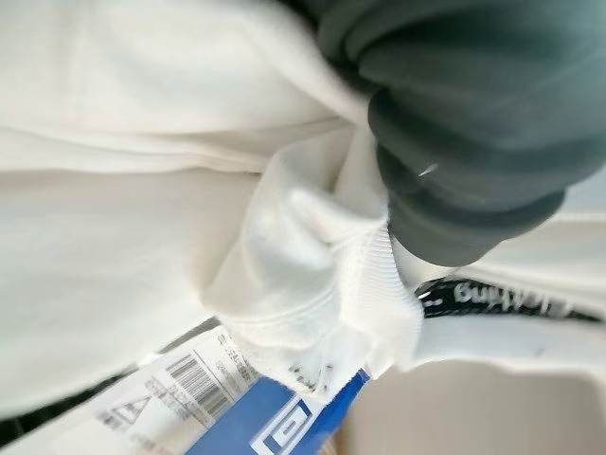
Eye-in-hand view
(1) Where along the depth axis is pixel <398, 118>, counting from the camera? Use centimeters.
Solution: About 7.8 cm.
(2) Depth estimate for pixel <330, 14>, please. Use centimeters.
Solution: About 6.6 cm.
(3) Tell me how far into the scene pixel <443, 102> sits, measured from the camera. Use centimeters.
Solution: About 6.8 cm.
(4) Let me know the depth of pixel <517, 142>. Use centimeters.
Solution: About 7.1 cm.
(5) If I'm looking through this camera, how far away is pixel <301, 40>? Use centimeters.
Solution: About 7.3 cm.
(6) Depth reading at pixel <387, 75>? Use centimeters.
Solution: About 7.0 cm.
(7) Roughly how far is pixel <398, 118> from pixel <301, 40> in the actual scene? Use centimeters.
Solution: About 3.1 cm.
